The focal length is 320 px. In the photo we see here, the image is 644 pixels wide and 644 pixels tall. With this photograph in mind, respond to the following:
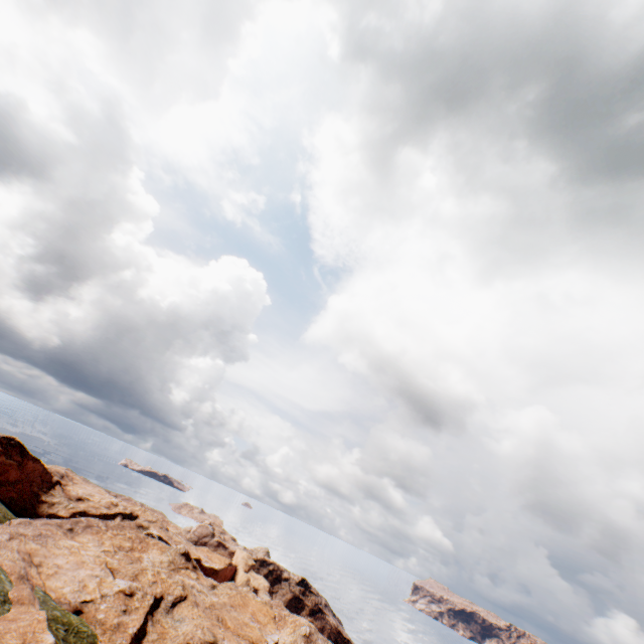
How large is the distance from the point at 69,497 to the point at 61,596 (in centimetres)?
4438

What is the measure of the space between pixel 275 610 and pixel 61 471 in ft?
179

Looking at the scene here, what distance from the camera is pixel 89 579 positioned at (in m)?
36.0

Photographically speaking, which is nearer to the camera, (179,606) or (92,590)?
(92,590)

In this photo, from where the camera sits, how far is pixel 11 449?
52500 mm

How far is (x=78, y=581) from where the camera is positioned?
34.7 metres

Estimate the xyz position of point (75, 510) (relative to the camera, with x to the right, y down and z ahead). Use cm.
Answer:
(-4644, 3561, 6078)

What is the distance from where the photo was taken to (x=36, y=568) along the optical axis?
111 ft

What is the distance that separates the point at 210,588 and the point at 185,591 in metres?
12.0

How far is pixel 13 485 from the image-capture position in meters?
52.0

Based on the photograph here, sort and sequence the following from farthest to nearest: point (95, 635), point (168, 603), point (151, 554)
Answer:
point (151, 554)
point (168, 603)
point (95, 635)

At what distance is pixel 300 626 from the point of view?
6088 cm

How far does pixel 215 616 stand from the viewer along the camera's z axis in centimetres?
4234

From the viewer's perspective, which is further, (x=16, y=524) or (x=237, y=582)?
(x=237, y=582)

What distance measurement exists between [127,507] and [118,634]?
49.8 m

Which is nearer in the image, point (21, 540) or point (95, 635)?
point (95, 635)

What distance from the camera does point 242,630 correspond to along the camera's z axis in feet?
138

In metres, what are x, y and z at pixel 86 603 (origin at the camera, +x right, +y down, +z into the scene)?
(-24.05, 28.66, 32.81)

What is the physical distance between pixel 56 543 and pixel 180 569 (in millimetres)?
21884

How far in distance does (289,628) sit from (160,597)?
1394 inches

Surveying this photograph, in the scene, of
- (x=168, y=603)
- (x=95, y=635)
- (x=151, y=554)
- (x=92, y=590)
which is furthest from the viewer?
(x=151, y=554)

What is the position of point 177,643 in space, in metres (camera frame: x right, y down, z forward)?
(-14.74, 32.82, 32.88)

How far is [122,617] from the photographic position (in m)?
32.7
